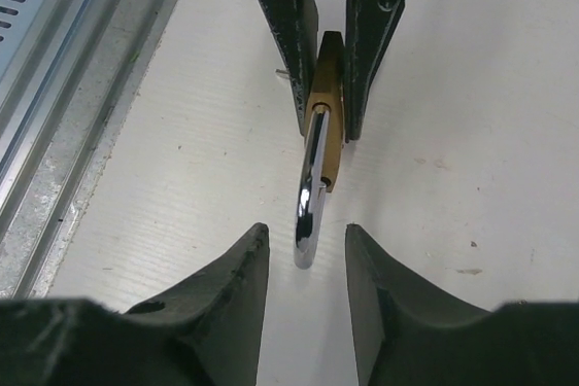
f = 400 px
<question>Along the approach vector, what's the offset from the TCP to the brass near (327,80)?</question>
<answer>0.070 m</answer>
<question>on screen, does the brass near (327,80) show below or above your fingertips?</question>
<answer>above</answer>
